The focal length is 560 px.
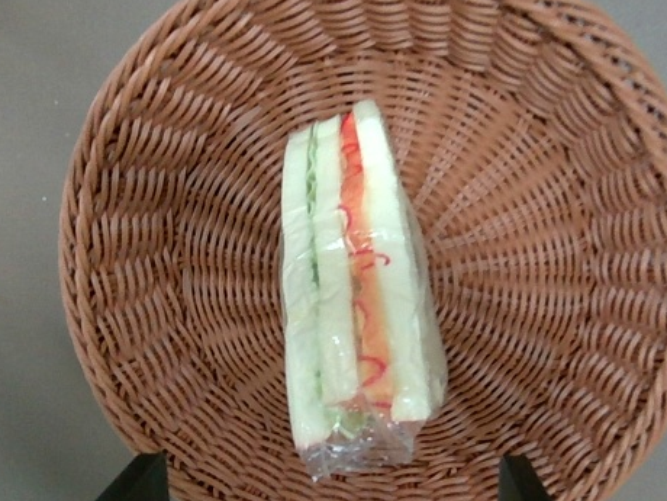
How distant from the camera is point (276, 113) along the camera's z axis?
0.285 meters

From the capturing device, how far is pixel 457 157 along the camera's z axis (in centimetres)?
27.2

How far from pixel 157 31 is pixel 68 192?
8.3 cm

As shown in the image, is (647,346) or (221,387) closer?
(647,346)

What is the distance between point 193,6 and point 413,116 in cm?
10.7

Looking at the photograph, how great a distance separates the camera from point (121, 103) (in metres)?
0.252

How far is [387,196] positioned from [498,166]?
77 mm

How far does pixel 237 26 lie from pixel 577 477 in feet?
0.834

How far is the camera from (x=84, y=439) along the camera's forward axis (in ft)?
1.152

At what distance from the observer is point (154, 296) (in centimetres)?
30.3

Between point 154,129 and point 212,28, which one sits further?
point 154,129

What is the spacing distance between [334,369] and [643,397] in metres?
0.151

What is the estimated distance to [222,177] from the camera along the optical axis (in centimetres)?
29.7

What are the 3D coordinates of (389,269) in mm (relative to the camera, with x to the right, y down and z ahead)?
(21, 7, 204)

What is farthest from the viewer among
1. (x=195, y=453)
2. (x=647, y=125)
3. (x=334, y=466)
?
(x=195, y=453)

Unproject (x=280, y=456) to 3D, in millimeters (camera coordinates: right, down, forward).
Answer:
(-29, 115, 310)

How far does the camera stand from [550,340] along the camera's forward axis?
0.915 feet

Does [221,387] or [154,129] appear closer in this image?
[154,129]

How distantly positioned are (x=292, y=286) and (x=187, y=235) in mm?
112

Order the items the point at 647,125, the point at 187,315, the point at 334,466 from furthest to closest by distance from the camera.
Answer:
the point at 187,315 > the point at 647,125 > the point at 334,466

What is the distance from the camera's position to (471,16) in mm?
236

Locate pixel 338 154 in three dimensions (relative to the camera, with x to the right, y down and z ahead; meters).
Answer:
(0.003, -0.040, 0.241)

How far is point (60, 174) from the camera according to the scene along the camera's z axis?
12.74 inches
